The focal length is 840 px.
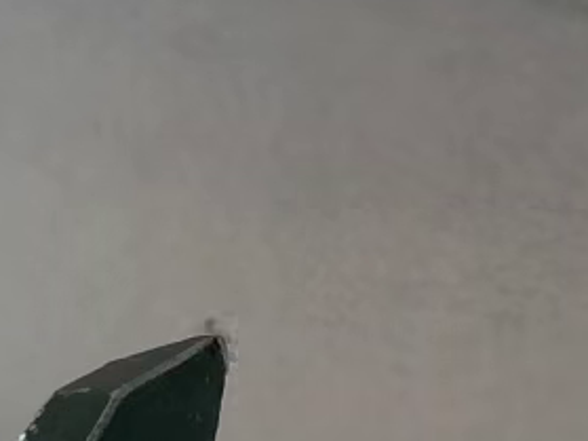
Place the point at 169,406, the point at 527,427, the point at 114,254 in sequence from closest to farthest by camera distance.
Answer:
the point at 169,406, the point at 527,427, the point at 114,254

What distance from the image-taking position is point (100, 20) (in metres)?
0.28

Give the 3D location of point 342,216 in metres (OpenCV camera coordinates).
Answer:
(0.013, -0.001, 0.217)

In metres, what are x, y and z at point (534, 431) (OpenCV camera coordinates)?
(0.052, 0.046, 0.171)

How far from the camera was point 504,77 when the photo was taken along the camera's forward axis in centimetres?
25.5

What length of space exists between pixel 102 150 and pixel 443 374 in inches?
4.40

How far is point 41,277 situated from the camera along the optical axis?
207 mm

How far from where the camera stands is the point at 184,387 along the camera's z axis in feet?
0.30

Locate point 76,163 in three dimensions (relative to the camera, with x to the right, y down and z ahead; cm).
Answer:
(-5.6, -1.4, 23.3)

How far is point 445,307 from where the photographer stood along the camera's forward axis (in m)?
0.20

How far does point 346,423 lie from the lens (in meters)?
0.17

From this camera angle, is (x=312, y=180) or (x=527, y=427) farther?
(x=312, y=180)

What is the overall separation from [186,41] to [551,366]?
5.98 inches

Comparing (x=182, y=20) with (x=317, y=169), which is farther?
(x=182, y=20)

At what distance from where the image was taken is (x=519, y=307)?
0.20m

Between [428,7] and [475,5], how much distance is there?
0.02m

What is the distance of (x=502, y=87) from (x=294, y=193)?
3.02 inches

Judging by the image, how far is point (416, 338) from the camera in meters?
0.19

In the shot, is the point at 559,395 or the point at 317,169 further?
the point at 317,169

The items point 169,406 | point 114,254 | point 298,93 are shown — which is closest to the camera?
point 169,406

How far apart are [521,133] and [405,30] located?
57mm

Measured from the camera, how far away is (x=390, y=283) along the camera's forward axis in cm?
20.1

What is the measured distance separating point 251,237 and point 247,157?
0.095ft
